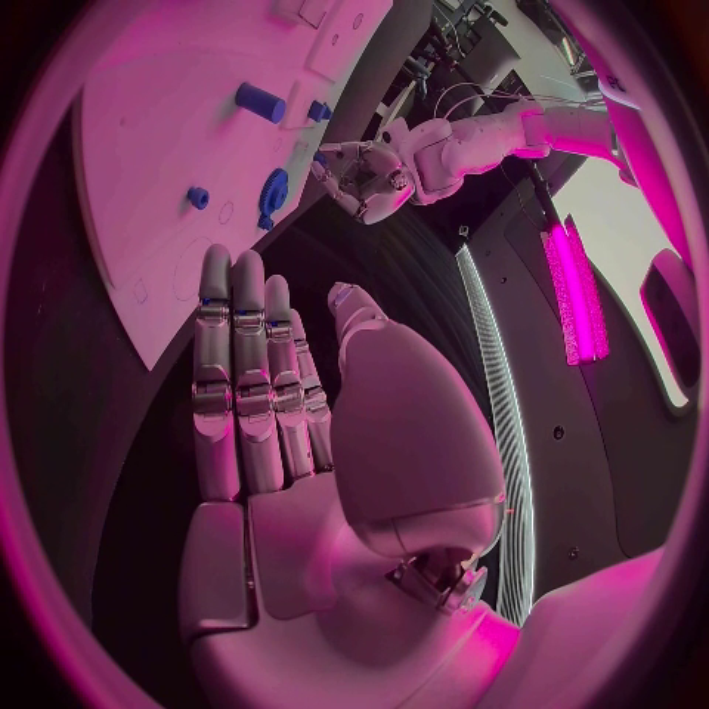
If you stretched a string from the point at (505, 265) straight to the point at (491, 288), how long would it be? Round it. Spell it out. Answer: Thirty centimetres.
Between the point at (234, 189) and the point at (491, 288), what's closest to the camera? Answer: The point at (234, 189).
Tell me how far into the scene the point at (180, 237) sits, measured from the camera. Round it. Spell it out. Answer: Thirteen centimetres.
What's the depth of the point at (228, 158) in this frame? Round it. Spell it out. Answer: Thirteen centimetres.
